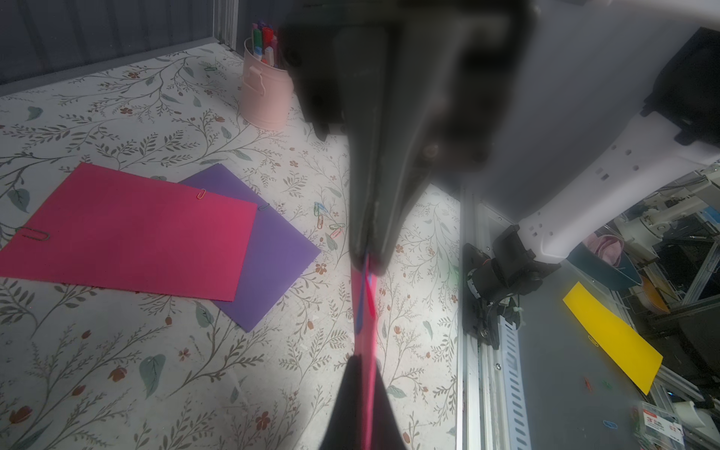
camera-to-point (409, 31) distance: 9.0 cm
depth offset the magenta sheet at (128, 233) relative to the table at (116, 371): 6.5 cm
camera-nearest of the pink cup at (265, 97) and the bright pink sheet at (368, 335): the bright pink sheet
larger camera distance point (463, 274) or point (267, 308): point (463, 274)
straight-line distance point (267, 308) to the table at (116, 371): 14.0 cm
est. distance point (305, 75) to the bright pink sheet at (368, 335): 10.4 cm
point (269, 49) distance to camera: 40.7 cm
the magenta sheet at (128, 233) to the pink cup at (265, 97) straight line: 29.0 cm
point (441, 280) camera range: 47.4 cm
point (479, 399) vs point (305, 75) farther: point (479, 399)
